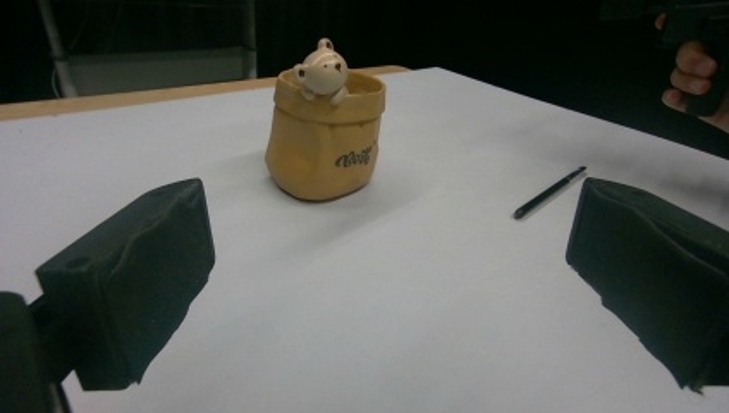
Any idea how wide the pot is, in mm? A rough figure will do.

73 millimeters

